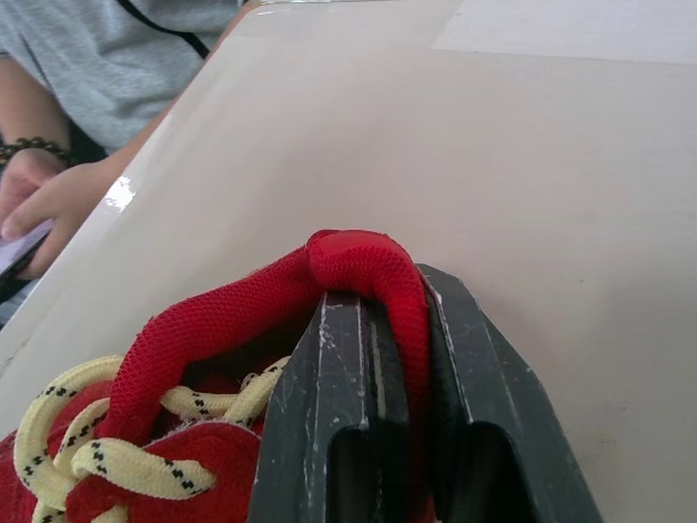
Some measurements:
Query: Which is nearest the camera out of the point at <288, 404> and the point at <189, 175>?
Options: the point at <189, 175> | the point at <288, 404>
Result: the point at <288, 404>
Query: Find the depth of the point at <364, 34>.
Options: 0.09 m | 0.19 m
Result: 0.19 m
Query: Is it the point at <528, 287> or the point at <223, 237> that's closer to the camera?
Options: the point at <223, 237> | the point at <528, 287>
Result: the point at <528, 287>
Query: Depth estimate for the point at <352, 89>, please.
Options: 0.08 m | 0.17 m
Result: 0.17 m
